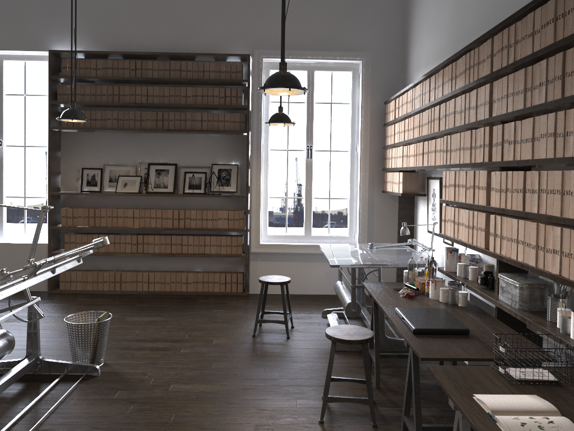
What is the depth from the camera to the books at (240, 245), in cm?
636.0
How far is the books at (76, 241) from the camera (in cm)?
631.9
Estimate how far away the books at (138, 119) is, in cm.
628.8
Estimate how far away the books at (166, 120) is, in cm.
630.2
